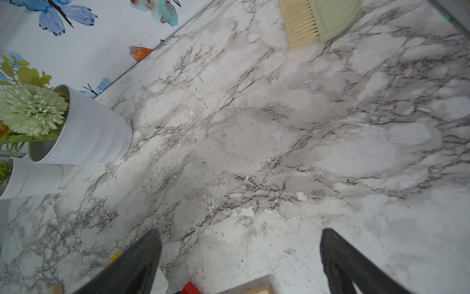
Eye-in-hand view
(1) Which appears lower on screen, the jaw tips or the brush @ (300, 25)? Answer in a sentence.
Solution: In the photo, the jaw tips appear lower than the brush @ (300, 25).
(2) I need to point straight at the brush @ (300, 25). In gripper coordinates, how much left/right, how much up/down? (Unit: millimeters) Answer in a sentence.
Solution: To line the gripper up with the brush @ (300, 25) in its own frame, it should move 93 millimeters right and 129 millimeters up.
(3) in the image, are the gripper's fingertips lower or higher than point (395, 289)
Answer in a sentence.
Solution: The gripper's fingertips are higher in the image.
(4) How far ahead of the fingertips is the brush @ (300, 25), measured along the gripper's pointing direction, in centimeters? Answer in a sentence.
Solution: The along-axis distance from the fingertips to the brush @ (300, 25) works out to 23.2 centimeters.
